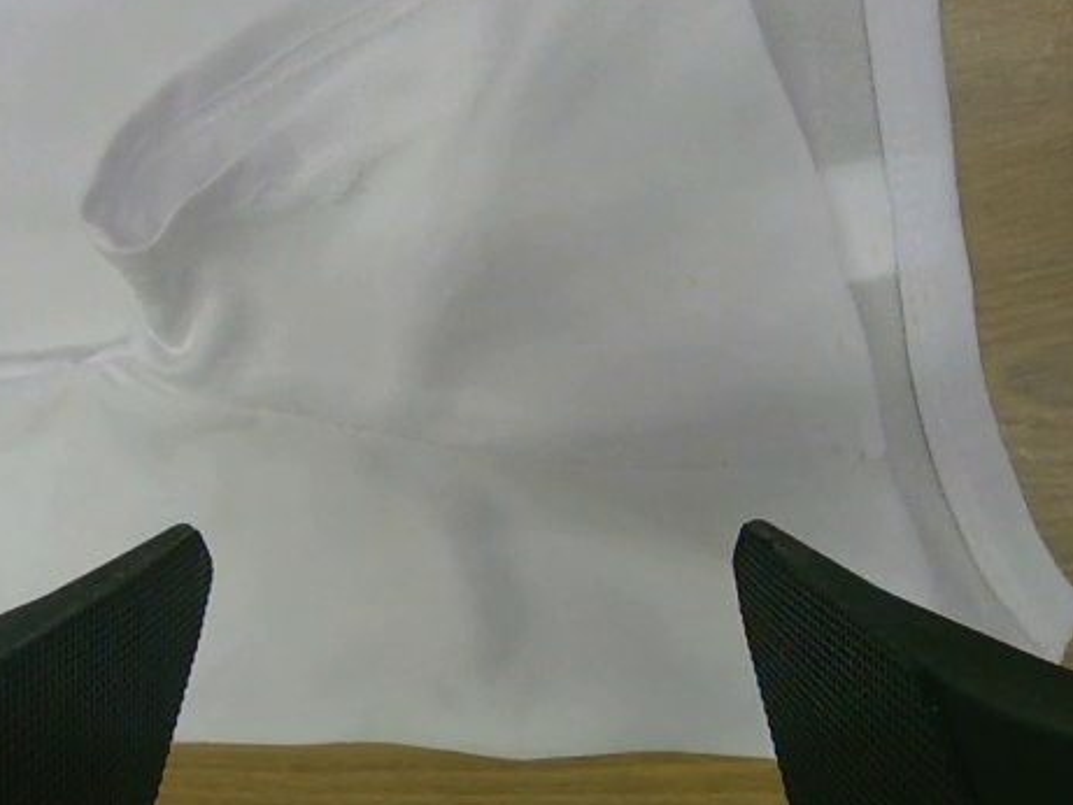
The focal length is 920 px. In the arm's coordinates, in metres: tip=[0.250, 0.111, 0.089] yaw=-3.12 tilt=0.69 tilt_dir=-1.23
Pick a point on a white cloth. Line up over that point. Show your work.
White cloth: at (524, 208)
Spot straight below the gripper: (555, 436)
Offset right in the picture ≈ -0.007 m
Offset up in the picture ≈ 0.054 m
Picture right, in the arm's axes = (cos(yaw), sin(yaw)) = (cos(-3.12), sin(-3.12)) = (-1.000, -0.022)
Picture up, in the arm's axes = (-sin(yaw), cos(yaw)) = (0.022, -1.000)
Move = offset right × picture right + offset up × picture up = -0.007 × (-1.000, -0.022) + 0.054 × (0.022, -1.000) = (0.008, -0.054) m
Target = tip + move = (0.250, 0.111) + (0.008, -0.054) = (0.258, 0.057) m
Distance to move = √(0.008² + (-0.054)²) = 0.055 m
Lined up before the move (within 0.02 m)? 0.055 ≥ 0.02, so no
